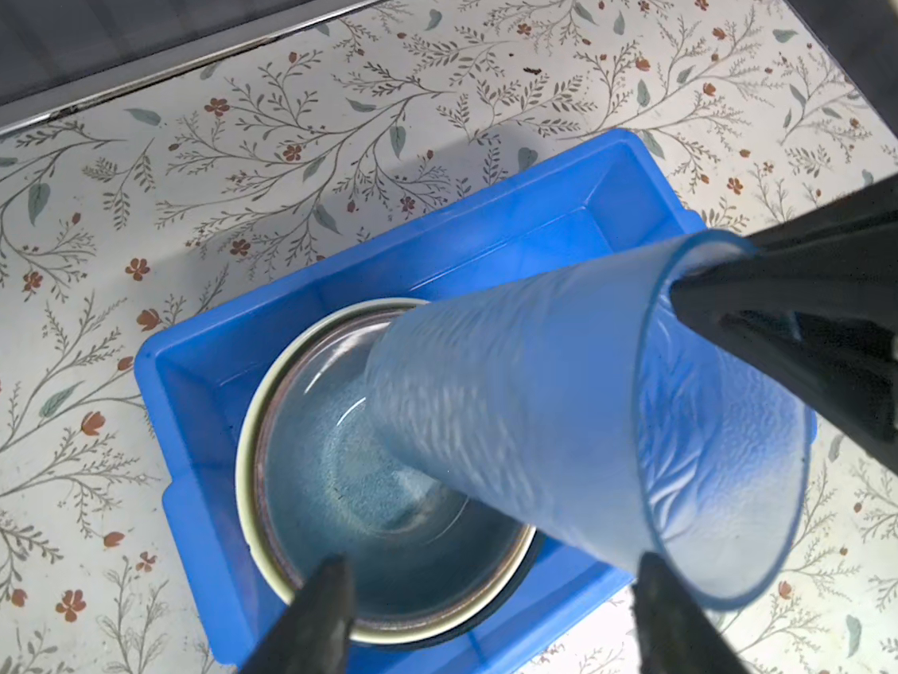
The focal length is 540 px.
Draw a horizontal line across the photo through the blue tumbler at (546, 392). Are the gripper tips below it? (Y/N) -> Y
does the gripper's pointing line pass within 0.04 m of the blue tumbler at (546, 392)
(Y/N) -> Y
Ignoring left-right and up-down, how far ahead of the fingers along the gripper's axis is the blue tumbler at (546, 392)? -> 1.6 in
